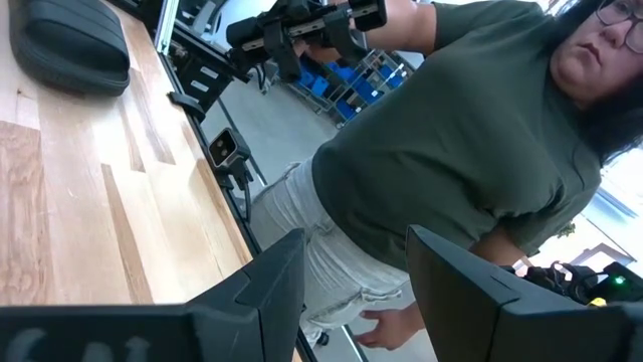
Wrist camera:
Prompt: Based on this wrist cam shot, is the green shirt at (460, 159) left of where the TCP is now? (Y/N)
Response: N.

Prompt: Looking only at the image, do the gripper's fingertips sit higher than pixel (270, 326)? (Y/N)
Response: Y.

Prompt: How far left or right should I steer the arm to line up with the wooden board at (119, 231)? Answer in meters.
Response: Left: 0.172 meters.

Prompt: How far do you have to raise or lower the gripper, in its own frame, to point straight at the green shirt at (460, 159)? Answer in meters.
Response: Down: 0.071 meters.

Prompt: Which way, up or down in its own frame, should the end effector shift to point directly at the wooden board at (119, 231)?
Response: Down.

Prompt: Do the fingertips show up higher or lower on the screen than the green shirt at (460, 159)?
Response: Lower.

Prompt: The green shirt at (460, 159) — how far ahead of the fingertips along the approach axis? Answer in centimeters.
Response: 35.7 centimeters.

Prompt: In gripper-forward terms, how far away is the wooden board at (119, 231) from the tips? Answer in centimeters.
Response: 12.9 centimeters.

